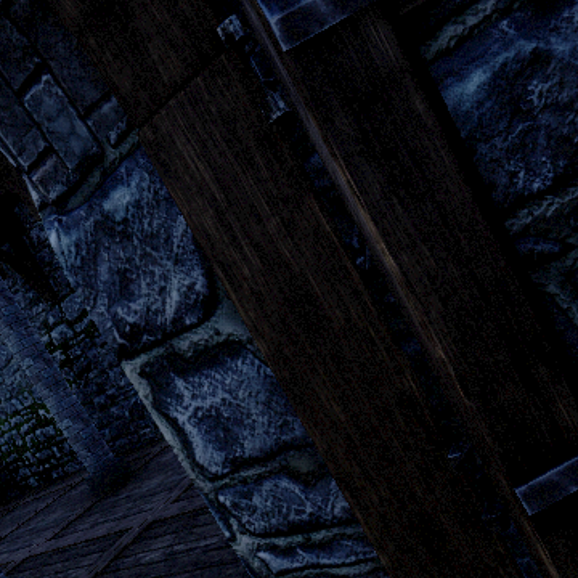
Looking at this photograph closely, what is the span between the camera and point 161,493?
23.0ft

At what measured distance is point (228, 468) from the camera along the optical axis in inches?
71.1

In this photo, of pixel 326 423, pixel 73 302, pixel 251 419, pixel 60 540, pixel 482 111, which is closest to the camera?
pixel 482 111

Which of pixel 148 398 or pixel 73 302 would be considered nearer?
pixel 148 398

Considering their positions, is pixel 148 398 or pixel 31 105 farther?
pixel 148 398

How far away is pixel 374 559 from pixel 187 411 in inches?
32.0

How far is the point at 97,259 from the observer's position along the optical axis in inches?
71.3

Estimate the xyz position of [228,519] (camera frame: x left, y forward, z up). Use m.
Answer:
(0.22, 1.90, -0.87)

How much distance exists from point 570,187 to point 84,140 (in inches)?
54.7

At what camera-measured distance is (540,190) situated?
1.11 m

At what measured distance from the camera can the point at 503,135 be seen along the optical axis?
112 centimetres

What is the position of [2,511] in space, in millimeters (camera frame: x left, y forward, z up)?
(7495, 13785, -5926)

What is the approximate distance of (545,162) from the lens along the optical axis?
3.58 feet

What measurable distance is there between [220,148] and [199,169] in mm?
94

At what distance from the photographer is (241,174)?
4.71 ft

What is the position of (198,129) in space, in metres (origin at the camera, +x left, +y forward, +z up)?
(0.24, 1.46, 0.43)

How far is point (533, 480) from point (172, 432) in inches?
50.4

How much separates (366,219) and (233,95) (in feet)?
1.78

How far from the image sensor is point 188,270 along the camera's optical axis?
5.37ft

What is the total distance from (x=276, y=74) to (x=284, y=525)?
1.43 meters

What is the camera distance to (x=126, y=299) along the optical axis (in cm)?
180

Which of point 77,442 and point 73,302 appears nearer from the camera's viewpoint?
point 77,442

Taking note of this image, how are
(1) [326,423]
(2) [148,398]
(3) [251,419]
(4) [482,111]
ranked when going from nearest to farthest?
(4) [482,111], (1) [326,423], (3) [251,419], (2) [148,398]
